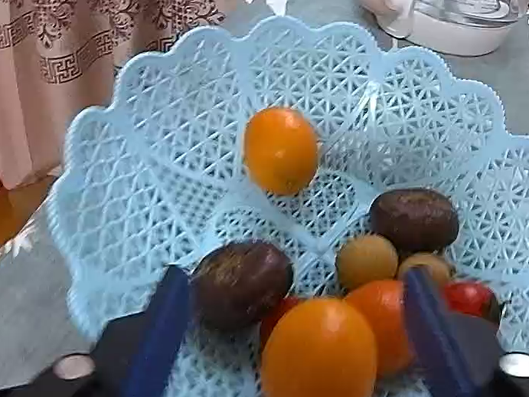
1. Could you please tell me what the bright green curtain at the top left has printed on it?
It's pinkish, with a dark brown pattern.
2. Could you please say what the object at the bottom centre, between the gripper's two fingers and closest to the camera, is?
It is a smooth, rounded orange fruit.
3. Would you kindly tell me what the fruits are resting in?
A light blue lattice basket.
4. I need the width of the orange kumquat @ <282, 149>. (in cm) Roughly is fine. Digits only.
4
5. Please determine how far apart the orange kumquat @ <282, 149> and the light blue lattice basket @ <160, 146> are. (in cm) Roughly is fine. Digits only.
6
